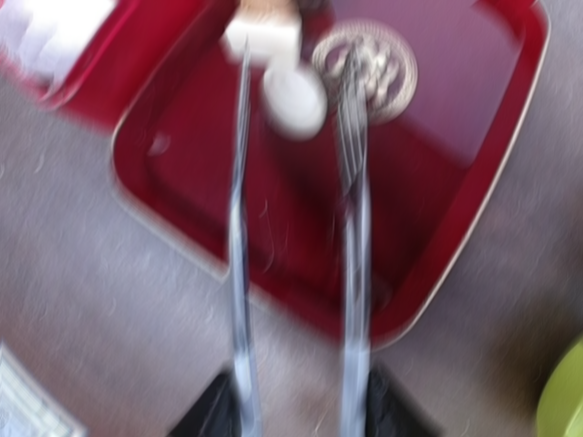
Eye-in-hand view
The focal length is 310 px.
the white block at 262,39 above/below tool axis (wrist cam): Up by 4.4 in
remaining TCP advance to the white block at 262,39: 3.3 in
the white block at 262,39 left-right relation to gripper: Left
